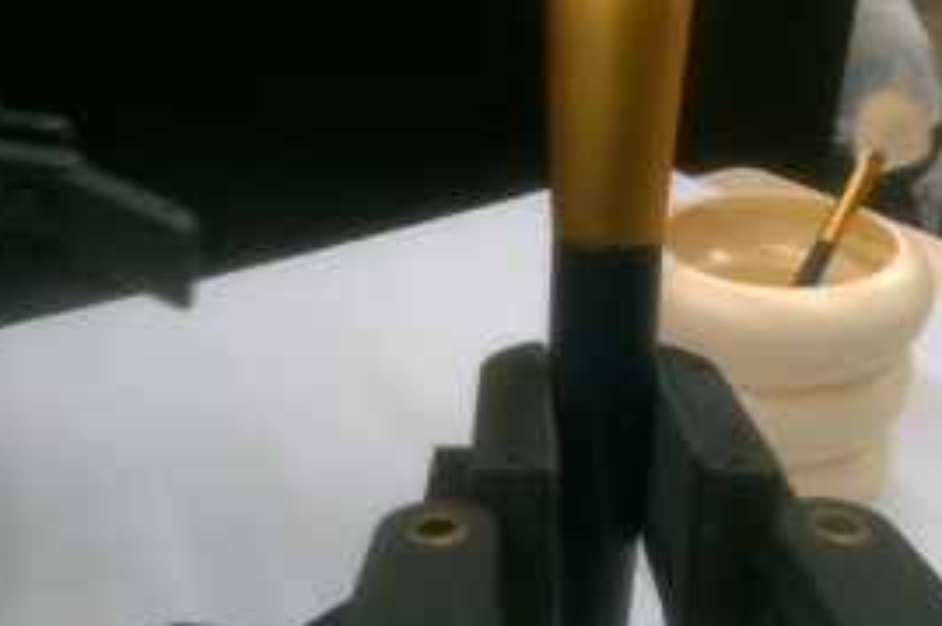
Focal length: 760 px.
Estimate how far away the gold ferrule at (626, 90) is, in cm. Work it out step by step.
True size ≈ 1.3 cm
Opposite edges: (551, 90), (681, 90)
Apparent size = 681 - 551 = 130 px
Distance from the camera = focal length × true size / apparent size = 760 × 1.3 / 130 = 7.6 cm
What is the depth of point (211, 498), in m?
0.311
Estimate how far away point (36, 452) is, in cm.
34.3
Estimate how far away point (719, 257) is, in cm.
29.4
